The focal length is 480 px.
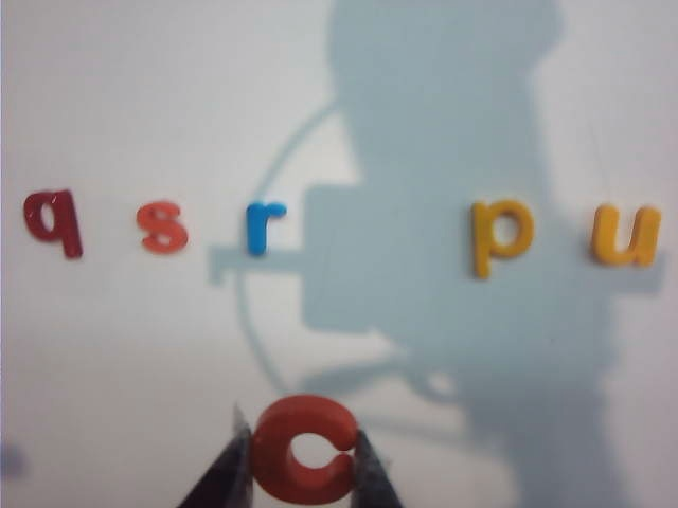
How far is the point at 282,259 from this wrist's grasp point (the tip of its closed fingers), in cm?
12.3

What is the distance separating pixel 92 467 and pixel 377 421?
0.155 metres

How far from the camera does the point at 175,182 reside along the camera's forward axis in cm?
21.2

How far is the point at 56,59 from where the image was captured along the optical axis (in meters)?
0.207

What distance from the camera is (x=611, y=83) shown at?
17.9cm

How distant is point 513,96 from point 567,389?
0.409 feet

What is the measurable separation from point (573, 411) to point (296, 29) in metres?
0.197

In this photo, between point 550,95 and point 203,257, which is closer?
point 550,95

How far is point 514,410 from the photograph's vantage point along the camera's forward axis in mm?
213

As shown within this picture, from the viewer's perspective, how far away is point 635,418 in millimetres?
206

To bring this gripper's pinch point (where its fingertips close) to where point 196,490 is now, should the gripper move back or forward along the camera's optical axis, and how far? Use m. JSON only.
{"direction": "back", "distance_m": 0.018}

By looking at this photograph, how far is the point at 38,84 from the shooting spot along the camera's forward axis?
0.690ft

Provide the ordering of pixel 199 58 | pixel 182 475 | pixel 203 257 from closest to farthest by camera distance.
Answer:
pixel 199 58, pixel 203 257, pixel 182 475

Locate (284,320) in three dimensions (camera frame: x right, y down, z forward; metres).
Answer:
(-0.028, 0.031, 0.219)

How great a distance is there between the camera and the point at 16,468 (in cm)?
26.3

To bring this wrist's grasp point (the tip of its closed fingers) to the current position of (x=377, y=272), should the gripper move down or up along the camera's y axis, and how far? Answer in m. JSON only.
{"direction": "up", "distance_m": 0.028}

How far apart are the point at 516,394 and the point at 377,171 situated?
0.114 meters

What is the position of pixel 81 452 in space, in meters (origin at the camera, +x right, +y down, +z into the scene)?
(-0.138, 0.105, 0.253)

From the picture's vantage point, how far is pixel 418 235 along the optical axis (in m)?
0.202

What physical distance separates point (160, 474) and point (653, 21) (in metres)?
0.295

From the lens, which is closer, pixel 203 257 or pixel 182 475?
pixel 203 257

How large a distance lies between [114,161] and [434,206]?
14.1 cm

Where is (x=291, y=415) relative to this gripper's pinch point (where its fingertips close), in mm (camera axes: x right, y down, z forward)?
(-2, -4, 1)

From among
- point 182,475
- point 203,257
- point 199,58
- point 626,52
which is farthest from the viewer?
point 182,475

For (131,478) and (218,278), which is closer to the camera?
(218,278)

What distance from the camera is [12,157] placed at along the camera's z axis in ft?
0.722

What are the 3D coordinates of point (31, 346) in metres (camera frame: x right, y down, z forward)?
(-0.157, 0.047, 0.243)
